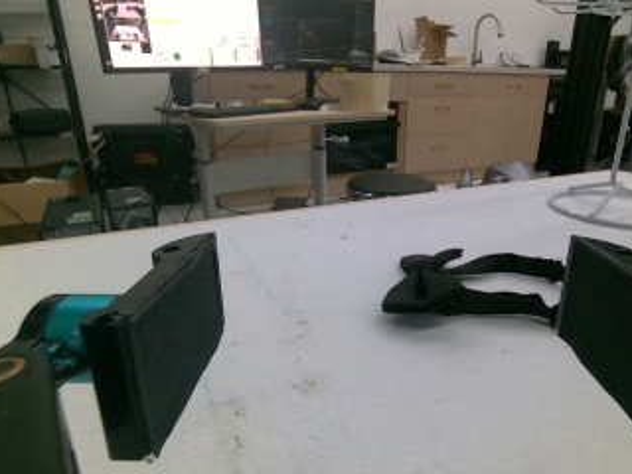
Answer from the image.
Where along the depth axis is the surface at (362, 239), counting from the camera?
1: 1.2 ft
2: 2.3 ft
1
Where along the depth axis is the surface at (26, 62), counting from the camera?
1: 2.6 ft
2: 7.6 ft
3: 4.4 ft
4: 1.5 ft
2
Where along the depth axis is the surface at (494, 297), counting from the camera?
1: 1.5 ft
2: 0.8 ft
2
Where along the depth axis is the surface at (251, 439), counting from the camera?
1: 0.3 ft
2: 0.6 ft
2
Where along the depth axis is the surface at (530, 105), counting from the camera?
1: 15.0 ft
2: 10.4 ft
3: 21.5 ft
2
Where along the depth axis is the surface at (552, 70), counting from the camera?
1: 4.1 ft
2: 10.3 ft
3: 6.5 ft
2
